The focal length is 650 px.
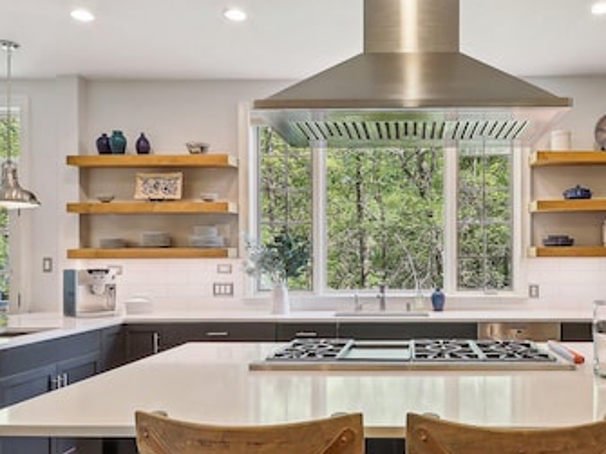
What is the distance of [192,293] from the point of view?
209 inches

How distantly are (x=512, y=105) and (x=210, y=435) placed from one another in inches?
55.9

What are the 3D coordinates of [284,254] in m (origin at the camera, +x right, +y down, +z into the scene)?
(-0.12, 0.21, 4.95)

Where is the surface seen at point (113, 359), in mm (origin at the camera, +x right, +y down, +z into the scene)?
(-1264, 905, 4651)

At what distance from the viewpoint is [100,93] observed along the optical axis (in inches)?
216

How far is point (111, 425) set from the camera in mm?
1580

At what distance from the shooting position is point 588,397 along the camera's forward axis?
1690mm

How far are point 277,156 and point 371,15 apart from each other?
2.99 m

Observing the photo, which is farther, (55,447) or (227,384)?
(55,447)

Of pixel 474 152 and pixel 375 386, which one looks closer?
pixel 375 386

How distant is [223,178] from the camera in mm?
5314

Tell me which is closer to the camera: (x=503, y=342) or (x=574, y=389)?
(x=574, y=389)

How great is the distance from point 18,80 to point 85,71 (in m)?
0.60

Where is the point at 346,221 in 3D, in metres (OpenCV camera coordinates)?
(0.36, -0.04, 5.19)

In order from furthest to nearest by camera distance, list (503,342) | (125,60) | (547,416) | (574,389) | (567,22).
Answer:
(125,60) → (567,22) → (503,342) → (574,389) → (547,416)

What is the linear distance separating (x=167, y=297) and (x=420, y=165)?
7.38ft

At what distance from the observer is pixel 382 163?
5174 millimetres

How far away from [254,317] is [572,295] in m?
2.42

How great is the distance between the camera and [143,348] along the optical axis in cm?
469

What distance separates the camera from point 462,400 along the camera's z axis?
1.70 metres

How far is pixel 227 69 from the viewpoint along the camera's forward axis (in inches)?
199

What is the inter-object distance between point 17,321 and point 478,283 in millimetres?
3255

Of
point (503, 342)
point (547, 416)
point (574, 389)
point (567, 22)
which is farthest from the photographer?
point (567, 22)
